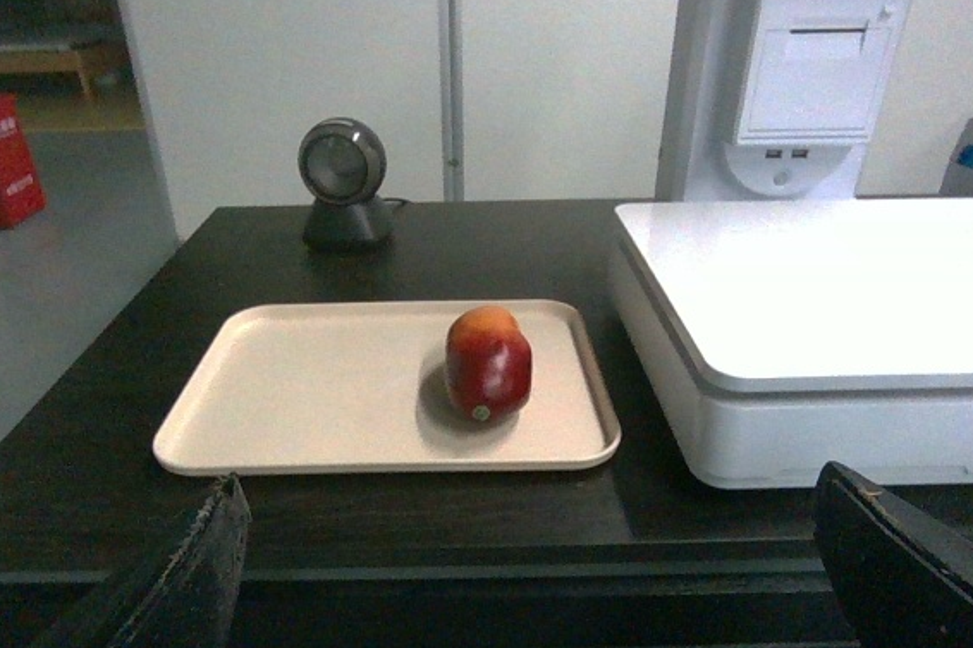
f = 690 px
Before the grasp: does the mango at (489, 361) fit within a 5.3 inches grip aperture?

Yes

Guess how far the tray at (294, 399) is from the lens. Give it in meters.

Roughly 0.504 meters

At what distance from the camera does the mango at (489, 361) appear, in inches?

Roughly 17.5 inches

